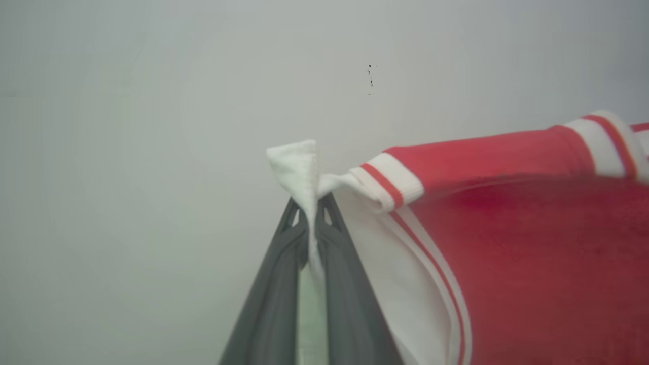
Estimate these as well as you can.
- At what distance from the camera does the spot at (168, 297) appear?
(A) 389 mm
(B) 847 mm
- A
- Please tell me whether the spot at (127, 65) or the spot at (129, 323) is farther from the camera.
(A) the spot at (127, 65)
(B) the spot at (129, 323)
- B
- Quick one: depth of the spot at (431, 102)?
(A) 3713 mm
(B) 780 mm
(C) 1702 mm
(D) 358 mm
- D
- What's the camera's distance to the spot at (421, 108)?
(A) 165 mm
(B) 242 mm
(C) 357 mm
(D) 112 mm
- C
